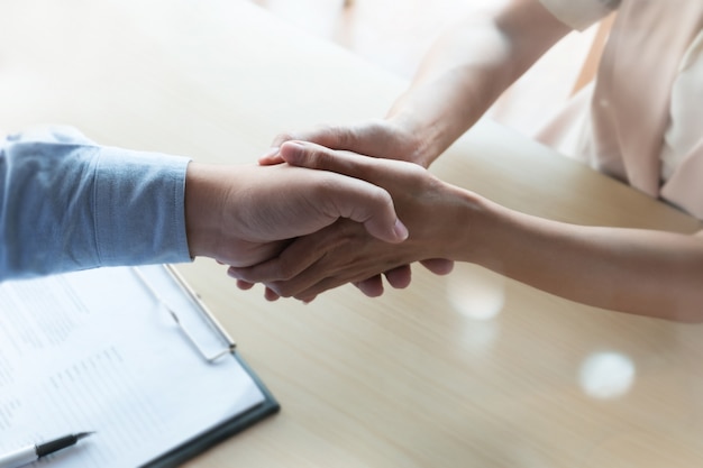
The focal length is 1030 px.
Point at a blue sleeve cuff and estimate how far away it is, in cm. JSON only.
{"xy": [139, 208], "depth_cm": 78.2}
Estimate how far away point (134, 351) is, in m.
0.794
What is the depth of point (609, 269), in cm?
87.9
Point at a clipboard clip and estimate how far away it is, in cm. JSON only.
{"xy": [200, 305], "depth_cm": 82.8}
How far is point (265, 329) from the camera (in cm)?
83.0
